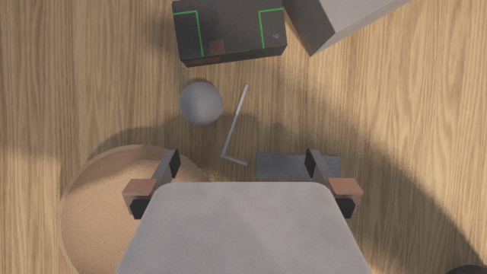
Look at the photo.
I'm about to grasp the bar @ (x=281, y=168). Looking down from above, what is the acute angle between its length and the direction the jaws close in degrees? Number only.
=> 2
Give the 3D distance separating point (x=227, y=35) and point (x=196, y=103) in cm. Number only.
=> 7.2
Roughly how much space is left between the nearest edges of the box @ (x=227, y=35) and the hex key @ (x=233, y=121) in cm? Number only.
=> 2.6
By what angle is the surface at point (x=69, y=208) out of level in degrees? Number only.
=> 75
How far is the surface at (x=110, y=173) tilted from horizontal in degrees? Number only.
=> 48
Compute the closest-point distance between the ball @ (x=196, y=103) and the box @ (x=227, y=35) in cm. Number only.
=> 2.2
